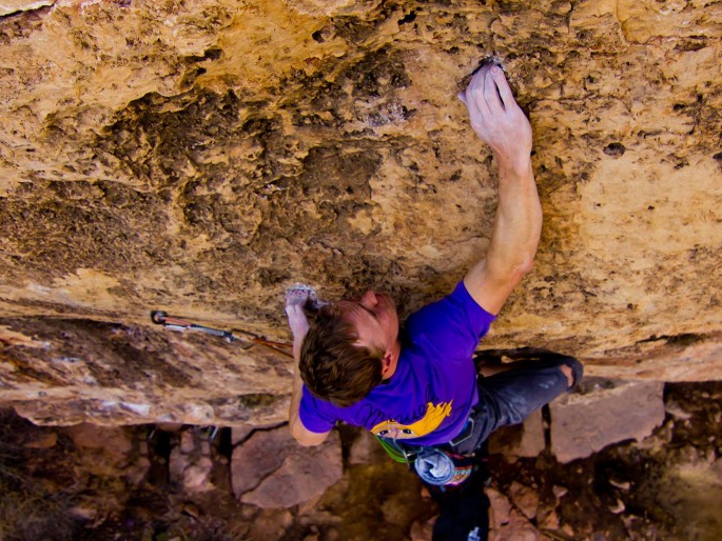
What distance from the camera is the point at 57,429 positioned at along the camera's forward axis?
4.13m

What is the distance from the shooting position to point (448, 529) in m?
3.86

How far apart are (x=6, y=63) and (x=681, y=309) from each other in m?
2.04

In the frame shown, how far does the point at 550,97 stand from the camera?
1604 millimetres

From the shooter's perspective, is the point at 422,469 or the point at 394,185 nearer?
the point at 394,185

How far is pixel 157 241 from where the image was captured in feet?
6.31

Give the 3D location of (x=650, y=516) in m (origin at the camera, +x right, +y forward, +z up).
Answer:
(1.59, 4.02, -1.36)

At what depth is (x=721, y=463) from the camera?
395 centimetres

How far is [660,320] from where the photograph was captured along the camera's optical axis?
2.40 meters

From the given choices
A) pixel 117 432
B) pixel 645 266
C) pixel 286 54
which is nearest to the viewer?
pixel 286 54

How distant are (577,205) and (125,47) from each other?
117 centimetres

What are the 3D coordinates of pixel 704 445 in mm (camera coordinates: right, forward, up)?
(1855, 3984, -955)

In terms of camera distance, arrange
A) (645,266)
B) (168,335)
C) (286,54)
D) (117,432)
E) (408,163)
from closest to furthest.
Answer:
(286,54) < (408,163) < (645,266) < (168,335) < (117,432)

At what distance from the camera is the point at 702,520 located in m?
3.99

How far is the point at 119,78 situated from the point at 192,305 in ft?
3.26

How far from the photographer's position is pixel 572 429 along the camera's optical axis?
13.2 feet

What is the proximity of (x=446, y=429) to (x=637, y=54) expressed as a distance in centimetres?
157

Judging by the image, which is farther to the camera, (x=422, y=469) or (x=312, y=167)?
(x=422, y=469)

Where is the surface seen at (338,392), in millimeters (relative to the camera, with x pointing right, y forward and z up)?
(-67, 2046, -355)

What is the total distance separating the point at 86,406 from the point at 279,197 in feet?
6.68

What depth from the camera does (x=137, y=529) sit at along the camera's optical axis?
4.09 m

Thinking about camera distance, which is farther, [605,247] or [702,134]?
[605,247]

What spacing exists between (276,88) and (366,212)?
18.7 inches
